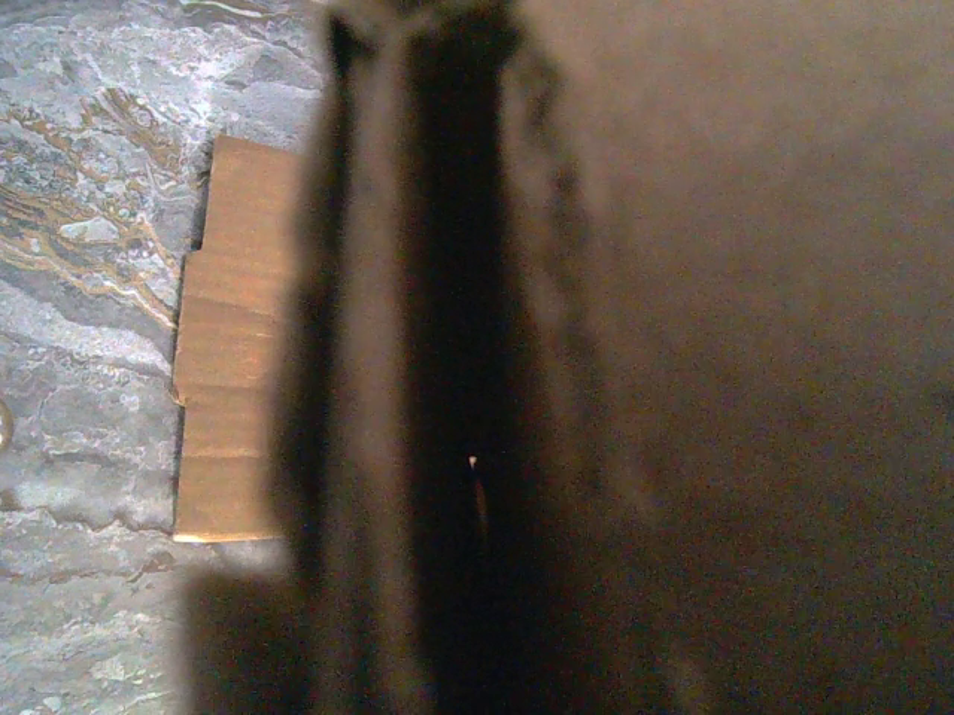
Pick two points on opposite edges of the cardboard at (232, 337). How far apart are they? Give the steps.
Physical size: about 15.7 cm
Edges: (220, 542), (245, 142)
Size in pixels = sqrt((245 - 220)^2 + (542 - 142)^2) = 401 px
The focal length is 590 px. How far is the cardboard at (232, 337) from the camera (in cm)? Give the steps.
Depth = focal length * physical size / size in pixels = 590 * 15.7 / 401 = 23.1 cm
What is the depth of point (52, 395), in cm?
17.9
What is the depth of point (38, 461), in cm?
17.5
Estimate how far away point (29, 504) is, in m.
0.173
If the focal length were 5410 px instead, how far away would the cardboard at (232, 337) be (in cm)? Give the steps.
Depth = focal length * physical size / size in pixels = 5410 * 15.7 / 401 = 211.8 cm
